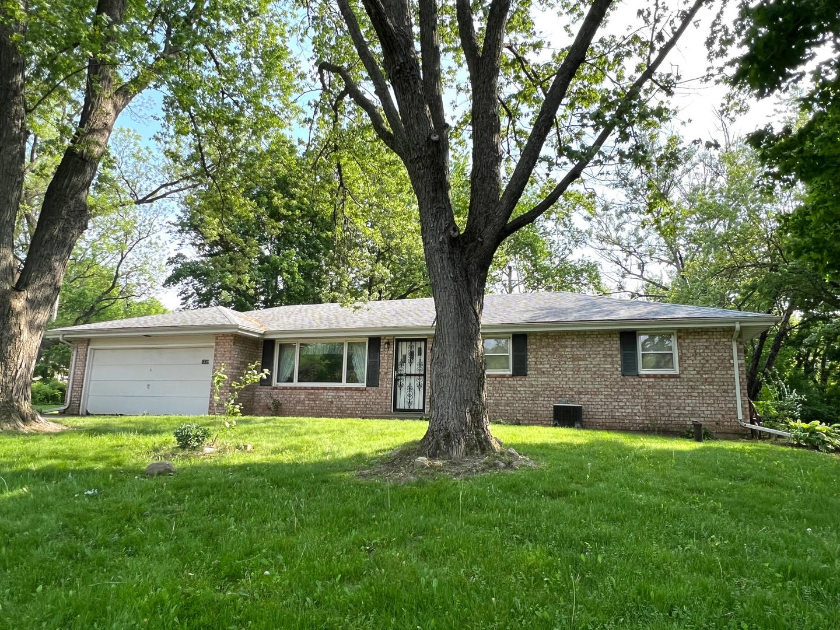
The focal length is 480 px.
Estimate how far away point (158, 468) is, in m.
5.340
